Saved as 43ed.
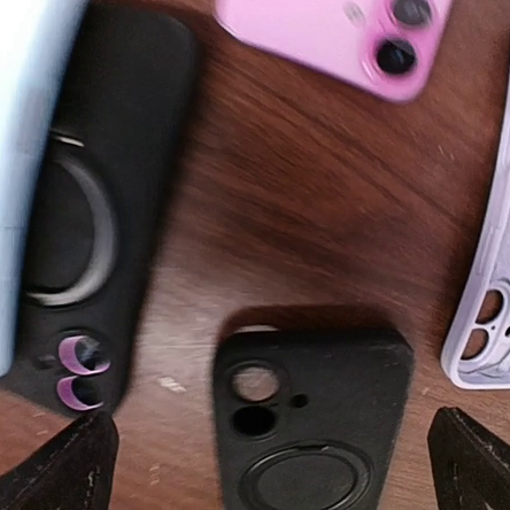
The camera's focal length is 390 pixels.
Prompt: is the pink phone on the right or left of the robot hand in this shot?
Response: right

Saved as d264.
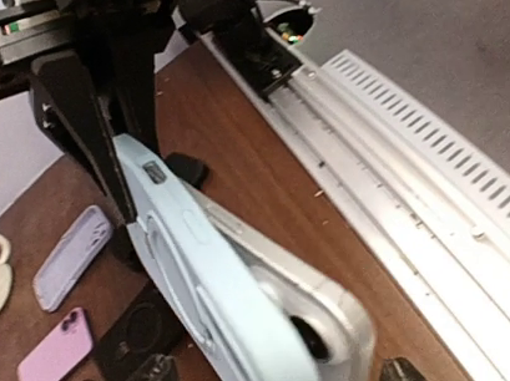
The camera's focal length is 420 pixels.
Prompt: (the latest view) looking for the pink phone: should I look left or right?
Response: left

